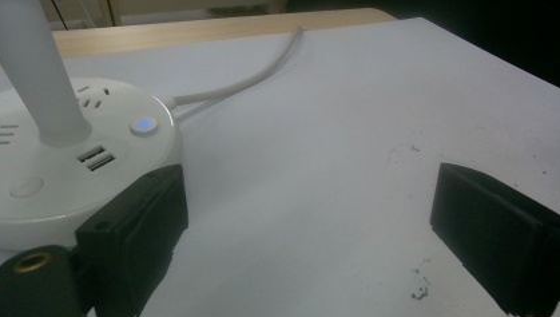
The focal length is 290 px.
Q1. I need to know: is the spot at pixel column 84, row 51 nearer the camera than the spot at pixel column 336, row 225 is? Yes or no?
A1. no

Q2. How far into the scene is the spot at pixel column 47, row 34, counting from the camera? Reply in plain English.
A2. Relative to the camera, the spot at pixel column 47, row 34 sits at a depth of 4.8 in.

Q3. From the camera, how far is the spot at pixel column 165, row 99? Reply in plain English.
A3. From the look of it, the spot at pixel column 165, row 99 is 8.0 in from the camera.

Q4. Please identify which of the spot at pixel column 402, row 258 and the spot at pixel column 384, row 54 is nearest the camera. Reply in plain English.
A4. Out of the spot at pixel column 402, row 258 and the spot at pixel column 384, row 54, closest to the camera is the spot at pixel column 402, row 258.

Q5. Tell me the distance from the camera to the spot at pixel column 443, row 71. Reply in plain English.
A5. The distance from the camera to the spot at pixel column 443, row 71 is 14.8 in.

Q6. The spot at pixel column 84, row 51 and the spot at pixel column 402, row 258: distance? Reply in plain English.
A6. The distance from the spot at pixel column 84, row 51 to the spot at pixel column 402, row 258 is 13.9 in.

